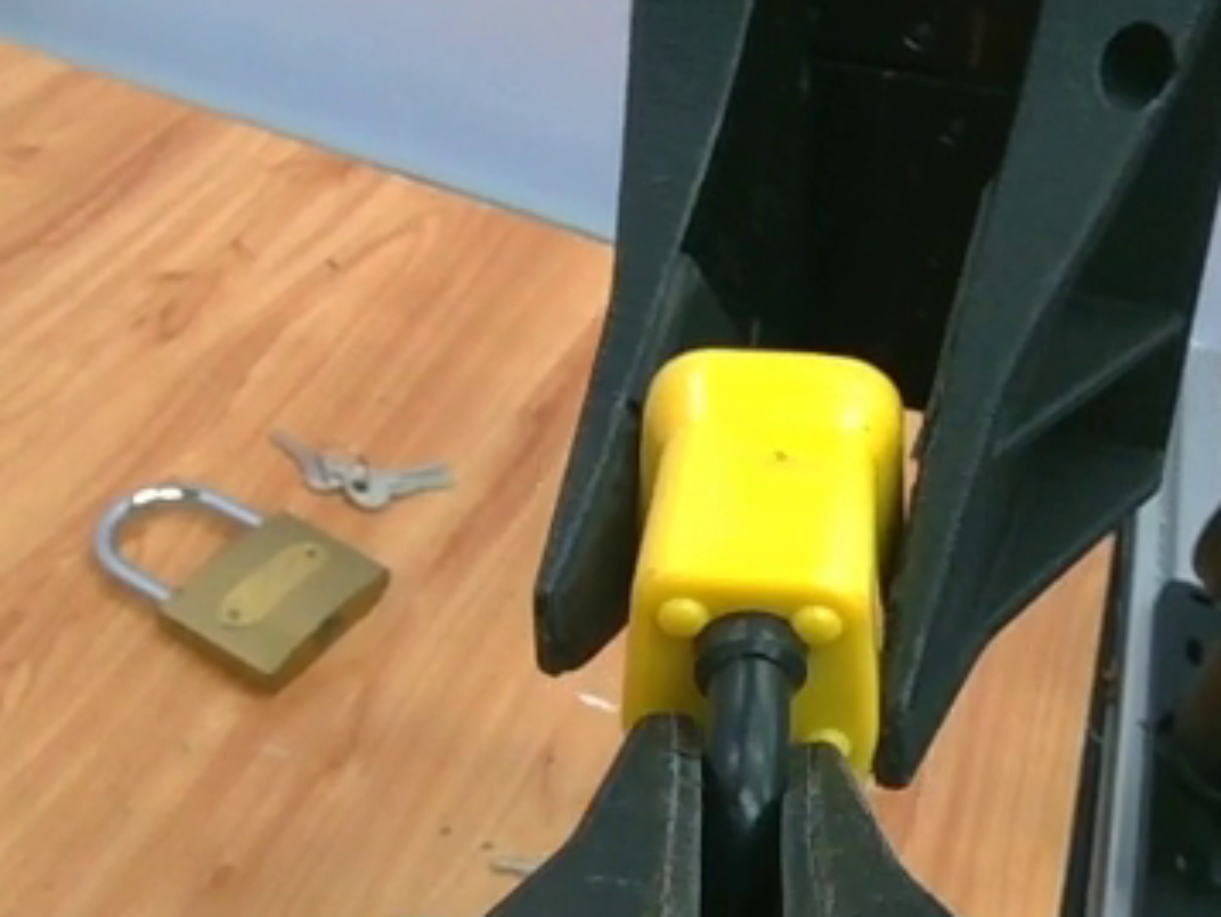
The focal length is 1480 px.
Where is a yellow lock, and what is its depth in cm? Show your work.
Position in the image: (774, 429)
Opposite edges: (640, 546), (882, 566)
Apparent size = √((882 - 640)² + (566 - 546)²) = 243 px
True size ≈ 2.3 cm
Depth = focal length · true size / apparent size = 1480 · 2.3 / 243 = 14.0 cm
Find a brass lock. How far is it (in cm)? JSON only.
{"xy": [289, 583], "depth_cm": 52.5}
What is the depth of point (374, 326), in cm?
66.6
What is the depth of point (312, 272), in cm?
68.4
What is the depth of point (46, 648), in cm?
50.2
